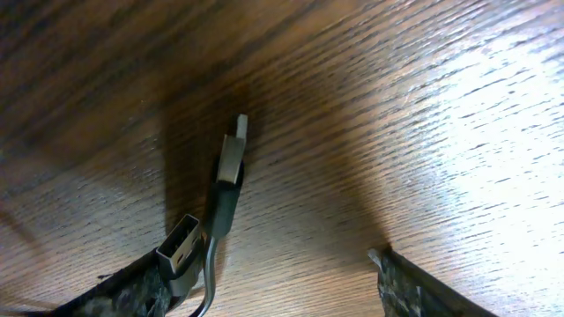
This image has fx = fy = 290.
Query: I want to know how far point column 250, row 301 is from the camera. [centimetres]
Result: Roughly 10.7 centimetres
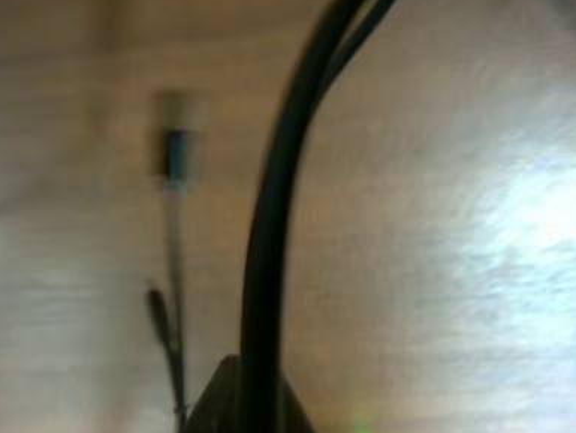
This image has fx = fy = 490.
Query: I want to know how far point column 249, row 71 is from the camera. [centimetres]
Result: Roughly 20.3 centimetres
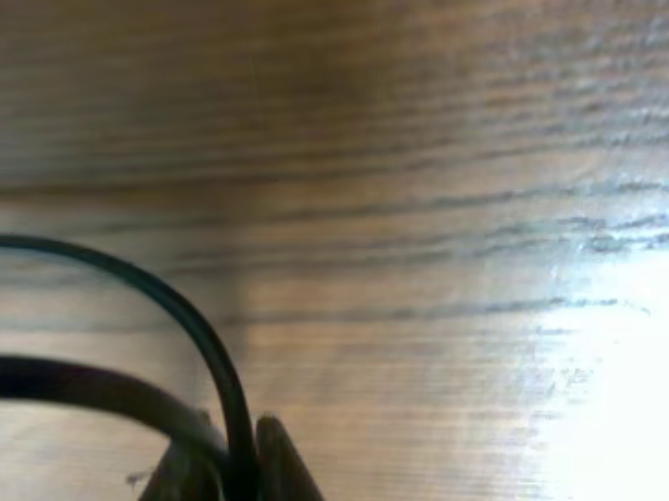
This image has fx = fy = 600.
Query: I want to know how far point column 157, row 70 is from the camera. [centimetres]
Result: Roughly 8.6 centimetres
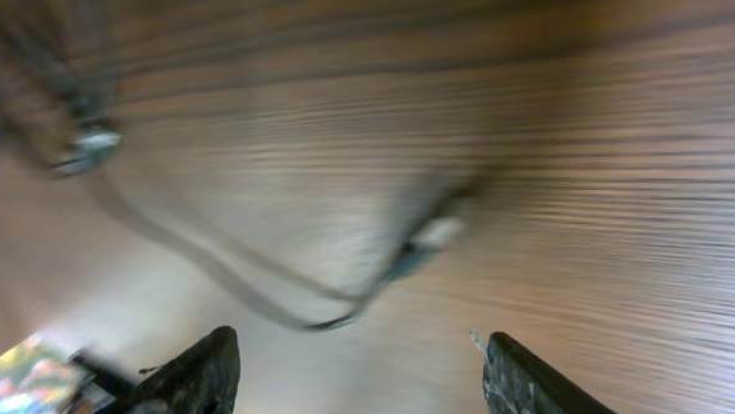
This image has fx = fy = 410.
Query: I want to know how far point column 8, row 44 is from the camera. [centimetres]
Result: Roughly 19.3 centimetres
